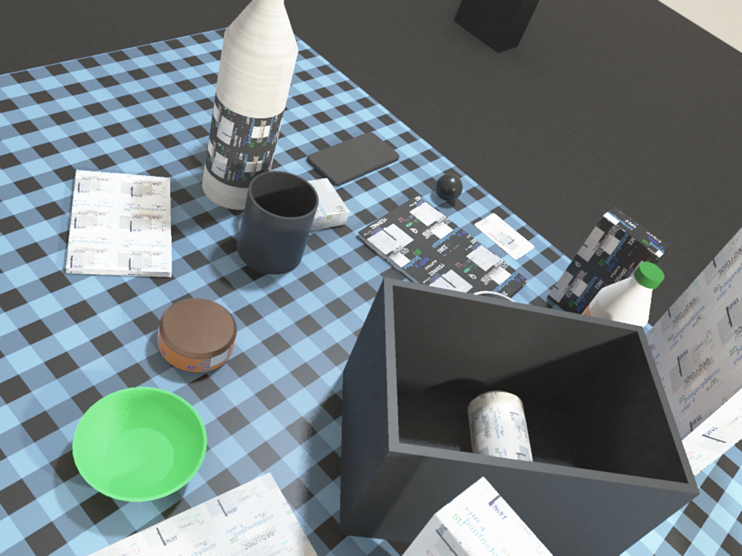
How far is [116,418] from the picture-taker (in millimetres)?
726

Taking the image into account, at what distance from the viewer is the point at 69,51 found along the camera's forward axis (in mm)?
2685

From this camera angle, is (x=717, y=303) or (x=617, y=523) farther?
(x=717, y=303)

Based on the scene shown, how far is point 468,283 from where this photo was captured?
3.325ft

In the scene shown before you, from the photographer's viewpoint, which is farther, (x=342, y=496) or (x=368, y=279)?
(x=368, y=279)

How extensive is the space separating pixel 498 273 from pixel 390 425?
473mm

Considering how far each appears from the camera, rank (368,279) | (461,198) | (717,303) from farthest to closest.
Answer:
(461,198) > (368,279) > (717,303)

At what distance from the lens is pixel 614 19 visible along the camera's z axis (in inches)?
173.00

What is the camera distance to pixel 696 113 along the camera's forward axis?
3.83m

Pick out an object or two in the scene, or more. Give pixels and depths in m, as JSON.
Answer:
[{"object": "bowl", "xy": [139, 444], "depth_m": 0.725}, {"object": "box", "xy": [606, 260], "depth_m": 0.963}]

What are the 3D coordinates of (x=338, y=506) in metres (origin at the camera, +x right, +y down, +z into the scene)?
(-0.033, 0.235, 0.745)

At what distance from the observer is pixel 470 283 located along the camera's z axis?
39.94 inches

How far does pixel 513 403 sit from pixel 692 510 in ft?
0.88

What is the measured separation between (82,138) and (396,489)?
0.67 metres

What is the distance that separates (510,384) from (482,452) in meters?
0.12

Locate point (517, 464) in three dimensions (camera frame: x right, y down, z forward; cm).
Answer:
(12.8, 16.3, 63.3)

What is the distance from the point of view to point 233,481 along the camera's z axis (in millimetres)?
731

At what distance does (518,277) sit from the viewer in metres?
1.05
